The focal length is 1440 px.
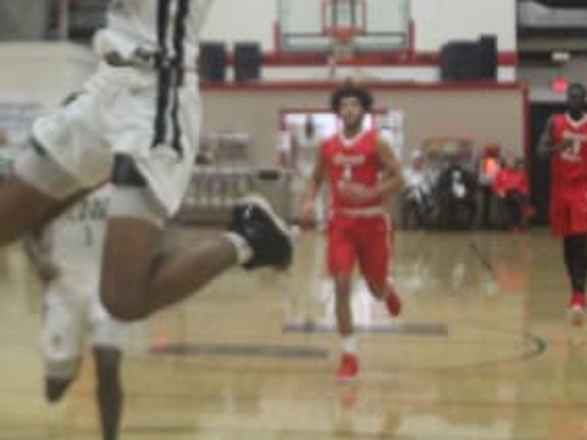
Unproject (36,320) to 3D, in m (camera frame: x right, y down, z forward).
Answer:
(-1.70, 0.67, 9.47)

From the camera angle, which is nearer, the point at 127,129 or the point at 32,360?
the point at 127,129

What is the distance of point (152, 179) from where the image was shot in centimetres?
438

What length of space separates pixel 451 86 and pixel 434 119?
573 mm

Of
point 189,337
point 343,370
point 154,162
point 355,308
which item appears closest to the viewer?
point 154,162

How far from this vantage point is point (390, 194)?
7.49 meters

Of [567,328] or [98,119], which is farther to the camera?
[567,328]

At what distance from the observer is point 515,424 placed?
6193 millimetres

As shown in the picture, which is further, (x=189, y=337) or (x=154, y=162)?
(x=189, y=337)

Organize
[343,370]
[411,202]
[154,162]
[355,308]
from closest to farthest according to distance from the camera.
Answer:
[154,162], [343,370], [355,308], [411,202]

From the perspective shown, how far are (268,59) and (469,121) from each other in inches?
108

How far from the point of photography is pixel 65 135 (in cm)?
447

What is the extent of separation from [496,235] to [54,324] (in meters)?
13.6

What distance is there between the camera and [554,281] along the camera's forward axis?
12.4 meters

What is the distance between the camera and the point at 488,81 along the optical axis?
714 inches

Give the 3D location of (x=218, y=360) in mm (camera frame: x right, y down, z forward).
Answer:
(-407, 757, 7880)

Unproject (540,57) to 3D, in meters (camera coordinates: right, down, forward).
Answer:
(2.80, -1.86, 16.63)

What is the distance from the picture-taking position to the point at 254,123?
18997 millimetres

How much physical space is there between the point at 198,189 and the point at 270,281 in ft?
19.5

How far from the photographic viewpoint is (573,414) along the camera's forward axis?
6.45 meters

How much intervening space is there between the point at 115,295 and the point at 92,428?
1.66 meters

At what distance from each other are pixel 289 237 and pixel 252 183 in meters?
13.2

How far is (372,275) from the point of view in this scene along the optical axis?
25.1 feet
